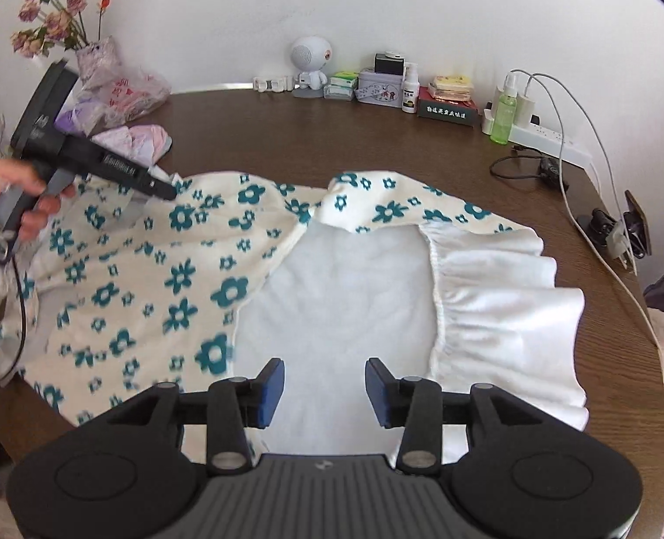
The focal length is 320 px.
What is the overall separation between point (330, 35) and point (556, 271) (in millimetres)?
600

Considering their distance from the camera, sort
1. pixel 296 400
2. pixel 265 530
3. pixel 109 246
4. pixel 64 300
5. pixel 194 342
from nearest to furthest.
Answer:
pixel 265 530, pixel 296 400, pixel 194 342, pixel 64 300, pixel 109 246

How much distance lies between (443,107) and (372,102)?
0.448ft

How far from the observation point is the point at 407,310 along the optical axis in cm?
24.1

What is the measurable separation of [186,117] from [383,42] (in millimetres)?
422

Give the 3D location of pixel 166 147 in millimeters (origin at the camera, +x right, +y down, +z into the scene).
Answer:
(-265, -201, 454)

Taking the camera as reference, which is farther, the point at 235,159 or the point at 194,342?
the point at 235,159

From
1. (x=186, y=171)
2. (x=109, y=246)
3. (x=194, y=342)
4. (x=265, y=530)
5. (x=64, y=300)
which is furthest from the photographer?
(x=186, y=171)

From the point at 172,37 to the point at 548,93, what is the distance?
2.853ft

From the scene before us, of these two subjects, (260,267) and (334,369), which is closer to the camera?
(334,369)

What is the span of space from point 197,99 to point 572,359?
827 mm

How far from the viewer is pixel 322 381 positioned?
0.206 meters

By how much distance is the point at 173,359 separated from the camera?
21.0 centimetres

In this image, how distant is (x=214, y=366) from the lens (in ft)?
0.682

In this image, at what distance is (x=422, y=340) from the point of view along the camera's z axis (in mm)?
224

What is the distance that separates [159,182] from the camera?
0.926ft

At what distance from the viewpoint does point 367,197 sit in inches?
11.97

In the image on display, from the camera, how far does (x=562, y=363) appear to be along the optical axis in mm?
200

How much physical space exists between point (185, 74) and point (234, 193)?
625 millimetres

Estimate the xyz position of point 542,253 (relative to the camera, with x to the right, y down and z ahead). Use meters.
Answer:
(0.221, -0.019, 0.291)

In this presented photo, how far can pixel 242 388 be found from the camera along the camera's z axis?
0.090 meters

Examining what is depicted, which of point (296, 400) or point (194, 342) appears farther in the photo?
point (194, 342)

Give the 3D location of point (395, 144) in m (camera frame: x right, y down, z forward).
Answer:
(0.092, -0.181, 0.440)
